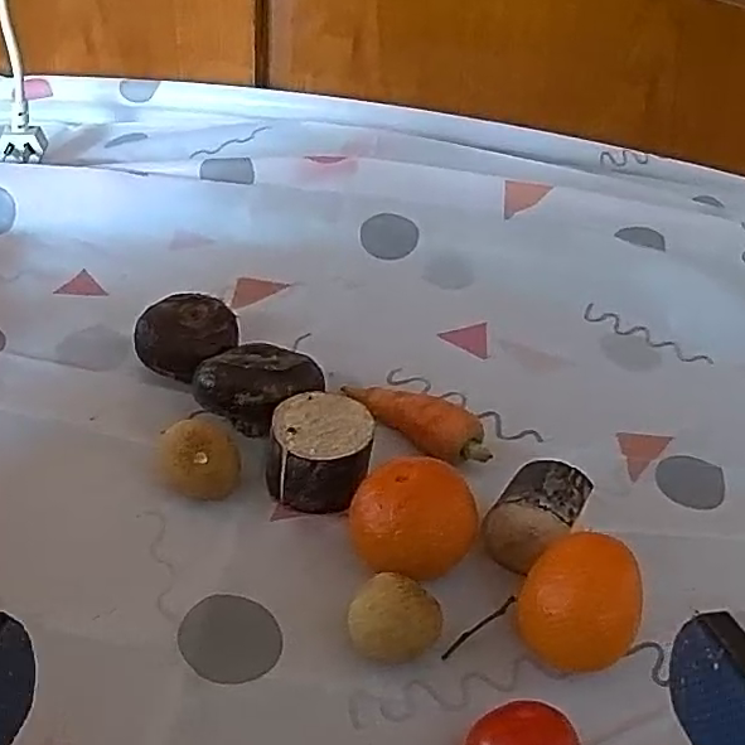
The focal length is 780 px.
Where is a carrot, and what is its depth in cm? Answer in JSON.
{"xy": [433, 424], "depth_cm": 27.4}
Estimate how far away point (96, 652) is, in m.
0.201
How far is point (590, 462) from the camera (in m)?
0.283
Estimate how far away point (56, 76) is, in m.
0.509
